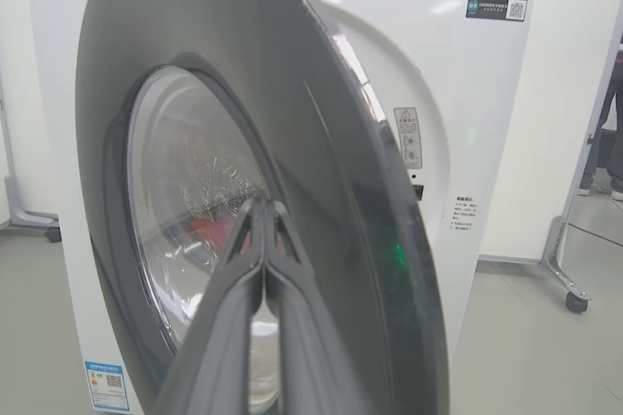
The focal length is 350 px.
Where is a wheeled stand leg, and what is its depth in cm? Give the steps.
Location: (577, 298)
Edges: (549, 233), (575, 312)
Size in pixels = sqrt((575 - 549)**2 + (312 - 233)**2) = 83 px
True size ~ 23.8 cm
Depth = focal length * true size / size in pixels = 350 * 23.8 / 83 = 100.4 cm
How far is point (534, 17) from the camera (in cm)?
87.8
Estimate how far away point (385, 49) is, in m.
0.403
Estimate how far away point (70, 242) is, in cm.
51.0
